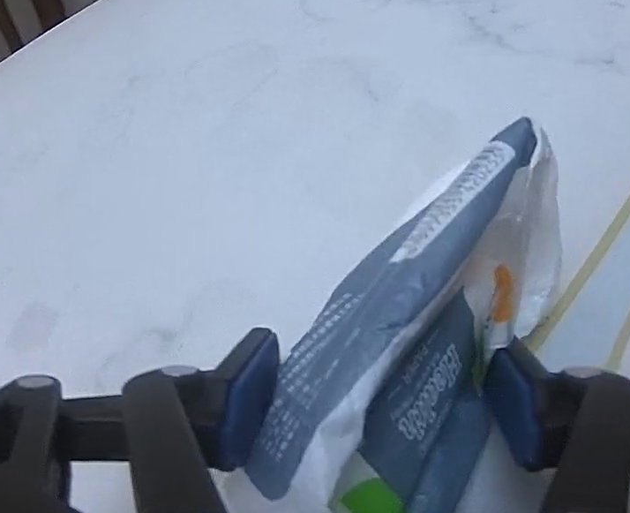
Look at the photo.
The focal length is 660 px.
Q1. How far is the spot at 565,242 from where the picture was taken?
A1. Approximately 19.8cm.

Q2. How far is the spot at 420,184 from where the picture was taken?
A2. Approximately 22.3cm.

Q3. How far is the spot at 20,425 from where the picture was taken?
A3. Approximately 8.7cm.

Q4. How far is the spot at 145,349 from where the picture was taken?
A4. Approximately 19.9cm.

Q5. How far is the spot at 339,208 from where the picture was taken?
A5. Approximately 22.2cm.

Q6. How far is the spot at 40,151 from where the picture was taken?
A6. Approximately 26.8cm.

